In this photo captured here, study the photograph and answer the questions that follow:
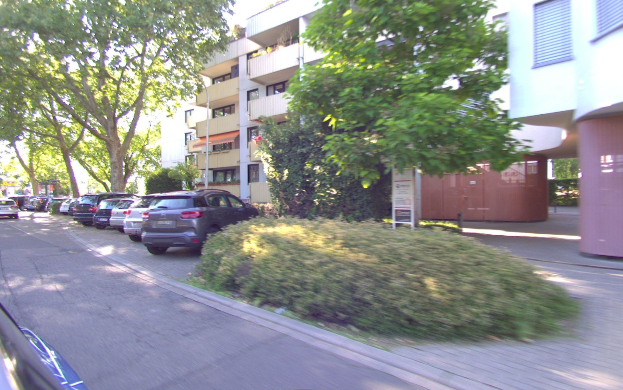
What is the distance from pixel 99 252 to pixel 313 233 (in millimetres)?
7468

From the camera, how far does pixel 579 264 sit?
269 inches

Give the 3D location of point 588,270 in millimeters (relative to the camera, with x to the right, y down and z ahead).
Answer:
(5465, 1442, 6285)

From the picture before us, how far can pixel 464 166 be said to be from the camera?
7.92 m

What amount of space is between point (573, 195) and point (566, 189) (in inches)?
19.8

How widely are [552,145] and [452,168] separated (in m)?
6.86

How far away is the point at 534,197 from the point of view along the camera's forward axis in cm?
1338

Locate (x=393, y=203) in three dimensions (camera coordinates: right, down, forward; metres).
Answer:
(2.80, 0.31, 10.46)

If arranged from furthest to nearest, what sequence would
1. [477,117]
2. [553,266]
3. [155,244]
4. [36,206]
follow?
[36,206]
[477,117]
[155,244]
[553,266]

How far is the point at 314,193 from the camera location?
13169 mm

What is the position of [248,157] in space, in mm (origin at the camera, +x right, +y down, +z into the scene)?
(-4458, -2689, 24725)

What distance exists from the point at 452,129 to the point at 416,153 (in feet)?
3.20

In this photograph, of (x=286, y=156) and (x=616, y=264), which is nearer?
(x=616, y=264)

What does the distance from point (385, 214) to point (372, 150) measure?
421 cm

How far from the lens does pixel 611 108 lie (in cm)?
651

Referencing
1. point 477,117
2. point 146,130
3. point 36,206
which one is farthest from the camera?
point 146,130

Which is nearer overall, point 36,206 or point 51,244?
point 51,244

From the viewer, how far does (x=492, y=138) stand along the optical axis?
726cm

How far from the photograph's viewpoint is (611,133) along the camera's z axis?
22.2 feet

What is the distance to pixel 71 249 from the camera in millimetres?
10350

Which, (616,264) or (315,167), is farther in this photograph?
(315,167)

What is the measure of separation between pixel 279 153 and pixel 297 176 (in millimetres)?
1439

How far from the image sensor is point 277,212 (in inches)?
560
